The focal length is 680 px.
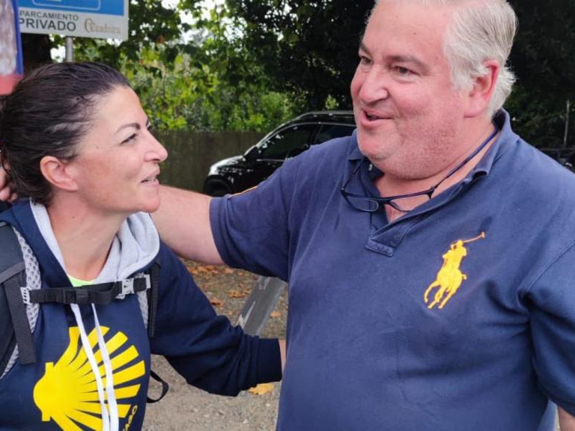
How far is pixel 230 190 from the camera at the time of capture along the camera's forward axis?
454 inches

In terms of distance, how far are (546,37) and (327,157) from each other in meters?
9.54

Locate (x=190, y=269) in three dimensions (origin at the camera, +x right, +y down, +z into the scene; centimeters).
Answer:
(-118, 65, 833)

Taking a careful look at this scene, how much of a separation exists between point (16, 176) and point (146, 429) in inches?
110

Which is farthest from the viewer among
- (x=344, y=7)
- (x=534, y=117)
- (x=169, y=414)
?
(x=534, y=117)

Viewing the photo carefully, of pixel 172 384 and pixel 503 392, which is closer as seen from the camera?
pixel 503 392

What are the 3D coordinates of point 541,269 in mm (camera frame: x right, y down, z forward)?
(560, 118, 1505)

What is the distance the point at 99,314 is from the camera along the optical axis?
1.75 meters

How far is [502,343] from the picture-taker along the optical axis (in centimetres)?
157

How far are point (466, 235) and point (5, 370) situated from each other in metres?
1.11

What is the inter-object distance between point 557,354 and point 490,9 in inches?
32.9

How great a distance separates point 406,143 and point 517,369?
2.00ft

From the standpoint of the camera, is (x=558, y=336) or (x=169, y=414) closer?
(x=558, y=336)

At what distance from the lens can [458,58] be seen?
166 cm

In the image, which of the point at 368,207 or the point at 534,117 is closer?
the point at 368,207

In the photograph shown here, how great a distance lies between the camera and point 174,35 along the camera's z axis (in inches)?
363

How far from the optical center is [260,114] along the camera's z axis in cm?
1736

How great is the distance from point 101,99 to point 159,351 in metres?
0.76

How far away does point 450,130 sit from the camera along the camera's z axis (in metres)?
1.72

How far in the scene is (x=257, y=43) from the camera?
38.6 ft

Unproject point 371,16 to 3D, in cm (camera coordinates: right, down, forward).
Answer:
(22, -53, 182)

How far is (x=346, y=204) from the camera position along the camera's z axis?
72.7 inches

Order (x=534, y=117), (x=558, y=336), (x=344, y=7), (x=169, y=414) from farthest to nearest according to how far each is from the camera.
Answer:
(x=534, y=117) > (x=344, y=7) > (x=169, y=414) > (x=558, y=336)
